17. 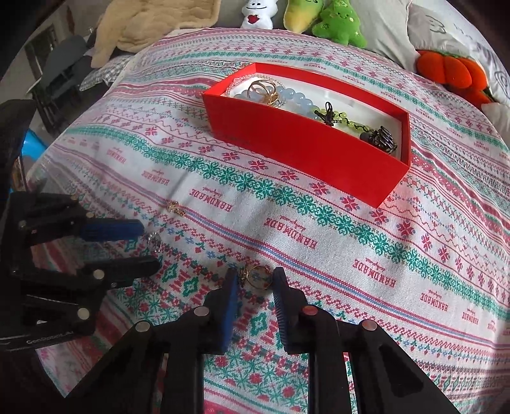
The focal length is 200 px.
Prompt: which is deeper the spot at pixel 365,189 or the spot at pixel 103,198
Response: the spot at pixel 103,198

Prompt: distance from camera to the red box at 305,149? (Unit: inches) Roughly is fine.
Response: 6 inches

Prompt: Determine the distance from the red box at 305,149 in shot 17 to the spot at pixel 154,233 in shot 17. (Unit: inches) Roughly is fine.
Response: 5 inches

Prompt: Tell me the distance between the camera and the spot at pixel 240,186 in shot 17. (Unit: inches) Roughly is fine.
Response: 6 inches

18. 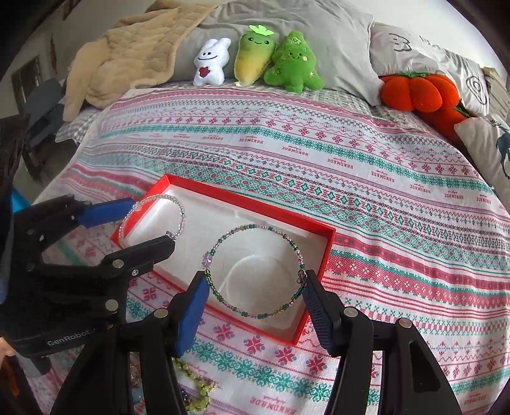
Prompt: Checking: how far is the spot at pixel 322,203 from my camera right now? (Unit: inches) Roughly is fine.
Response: 9 inches

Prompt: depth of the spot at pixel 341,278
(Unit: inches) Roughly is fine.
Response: 7 inches

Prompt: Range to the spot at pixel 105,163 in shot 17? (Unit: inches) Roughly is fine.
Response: 7 inches

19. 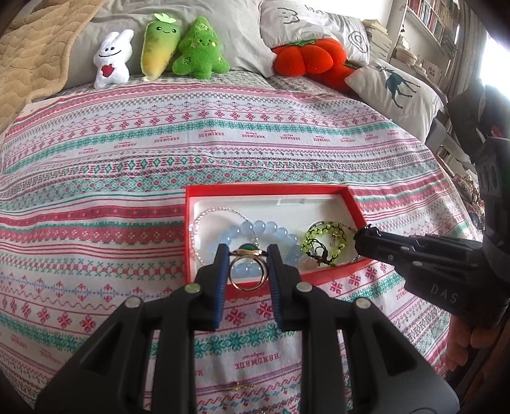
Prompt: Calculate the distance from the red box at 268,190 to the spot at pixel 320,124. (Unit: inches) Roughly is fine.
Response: 11 inches

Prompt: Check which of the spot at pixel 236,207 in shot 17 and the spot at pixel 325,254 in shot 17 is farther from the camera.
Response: the spot at pixel 236,207 in shot 17

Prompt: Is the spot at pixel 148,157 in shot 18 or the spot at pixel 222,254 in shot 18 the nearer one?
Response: the spot at pixel 222,254 in shot 18

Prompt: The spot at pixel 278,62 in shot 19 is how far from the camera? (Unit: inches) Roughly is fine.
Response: 24 inches

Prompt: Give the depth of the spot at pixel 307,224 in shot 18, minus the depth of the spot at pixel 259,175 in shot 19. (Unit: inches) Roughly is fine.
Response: -4 inches

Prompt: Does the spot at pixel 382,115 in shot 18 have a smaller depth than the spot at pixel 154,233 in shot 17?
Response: no

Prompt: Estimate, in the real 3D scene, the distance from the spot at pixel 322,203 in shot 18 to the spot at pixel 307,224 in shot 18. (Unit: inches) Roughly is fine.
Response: 3 inches

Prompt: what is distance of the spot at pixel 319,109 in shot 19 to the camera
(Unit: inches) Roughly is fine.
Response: 16 inches

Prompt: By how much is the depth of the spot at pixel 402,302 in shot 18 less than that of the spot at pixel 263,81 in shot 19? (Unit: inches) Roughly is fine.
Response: 16 inches

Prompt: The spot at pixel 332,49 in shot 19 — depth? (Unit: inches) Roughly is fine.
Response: 21 inches

